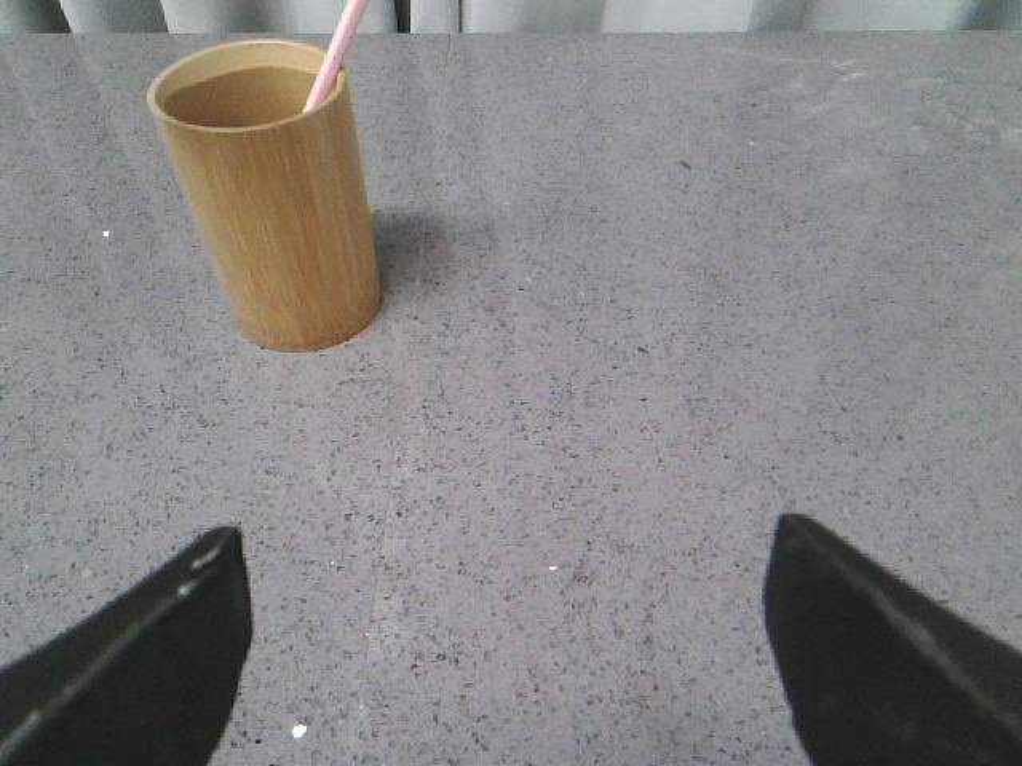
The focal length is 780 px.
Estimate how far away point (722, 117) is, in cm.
55.8
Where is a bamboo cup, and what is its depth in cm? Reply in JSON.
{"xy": [272, 182], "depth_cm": 33.0}
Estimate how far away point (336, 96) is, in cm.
32.8
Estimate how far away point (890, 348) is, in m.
0.404
